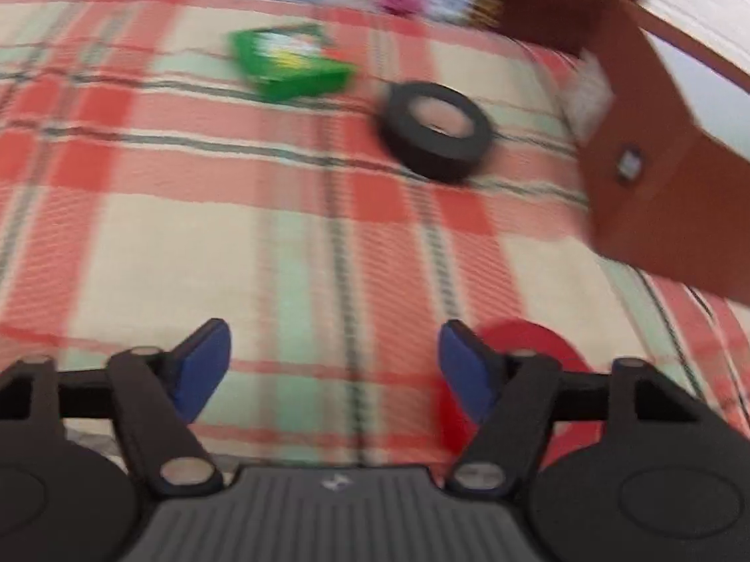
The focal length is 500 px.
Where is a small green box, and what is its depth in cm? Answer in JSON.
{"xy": [284, 60], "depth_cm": 28.7}
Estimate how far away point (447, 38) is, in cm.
40.0
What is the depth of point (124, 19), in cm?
31.8
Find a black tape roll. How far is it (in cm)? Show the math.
Position in the image: (431, 126)
Opposite edges: (383, 105), (485, 156)
Size in pixels = √((485 - 383)² + (156 - 105)²) = 114 px
Actual size ≈ 6.6 cm
Depth = focal length · actual size / size in pixels = 500 · 6.6 / 114 = 28.9 cm
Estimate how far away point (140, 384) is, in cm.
8.1
